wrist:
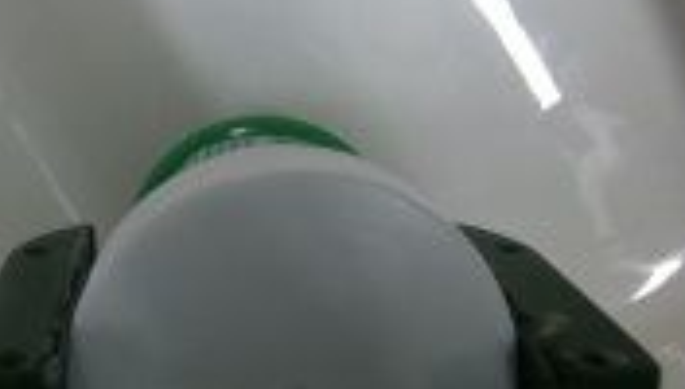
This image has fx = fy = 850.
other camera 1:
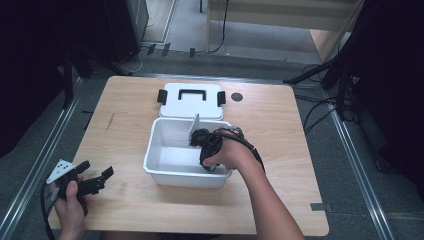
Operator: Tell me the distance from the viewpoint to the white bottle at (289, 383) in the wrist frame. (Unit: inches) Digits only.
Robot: 3.0
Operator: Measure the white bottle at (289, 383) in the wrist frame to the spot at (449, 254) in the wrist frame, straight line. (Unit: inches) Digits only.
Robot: 0.7
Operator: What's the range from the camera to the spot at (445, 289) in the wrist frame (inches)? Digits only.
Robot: 3.1
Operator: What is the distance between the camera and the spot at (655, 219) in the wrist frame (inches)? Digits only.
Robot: 5.8
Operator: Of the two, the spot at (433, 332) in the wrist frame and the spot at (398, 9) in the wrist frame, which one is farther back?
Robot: spot at (398, 9) in the wrist frame
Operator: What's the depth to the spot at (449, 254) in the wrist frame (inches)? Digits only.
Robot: 3.1
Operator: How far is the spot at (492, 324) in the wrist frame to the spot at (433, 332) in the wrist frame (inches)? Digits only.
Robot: 0.2
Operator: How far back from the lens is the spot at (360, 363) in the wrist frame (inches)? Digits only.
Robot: 3.0
